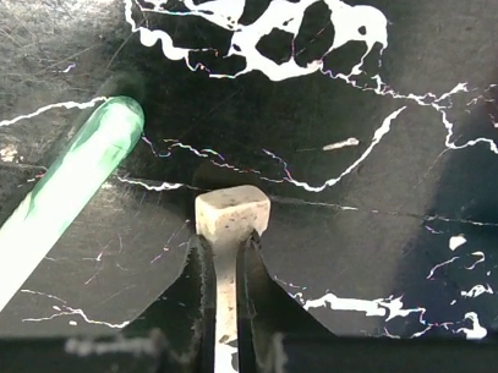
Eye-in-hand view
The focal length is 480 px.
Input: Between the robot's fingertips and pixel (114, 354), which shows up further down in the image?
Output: pixel (114, 354)
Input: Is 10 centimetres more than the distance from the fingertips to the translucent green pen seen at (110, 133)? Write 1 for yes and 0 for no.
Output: 1
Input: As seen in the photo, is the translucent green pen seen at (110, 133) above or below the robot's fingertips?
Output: above
